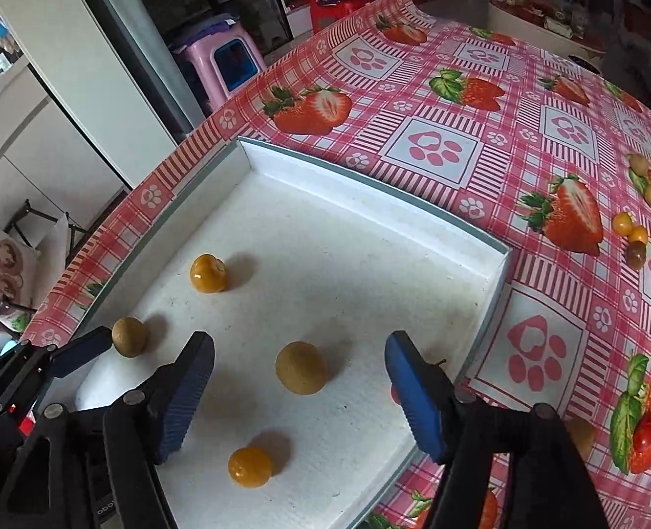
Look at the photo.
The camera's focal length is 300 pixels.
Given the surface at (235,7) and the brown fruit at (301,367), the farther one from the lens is the surface at (235,7).
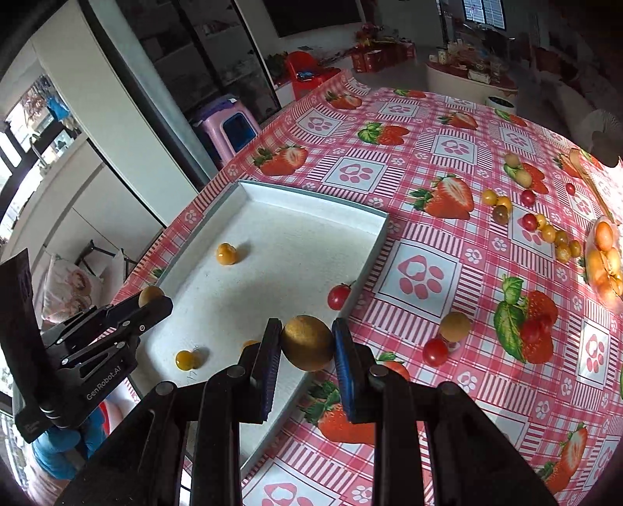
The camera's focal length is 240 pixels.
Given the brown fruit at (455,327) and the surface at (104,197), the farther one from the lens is the surface at (104,197).
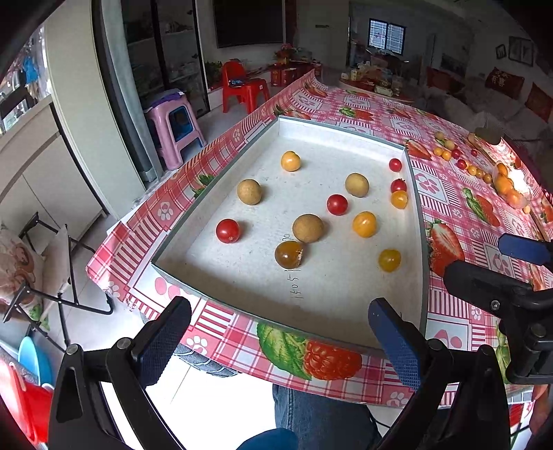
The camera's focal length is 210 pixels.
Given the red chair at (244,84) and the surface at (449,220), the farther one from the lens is the red chair at (244,84).
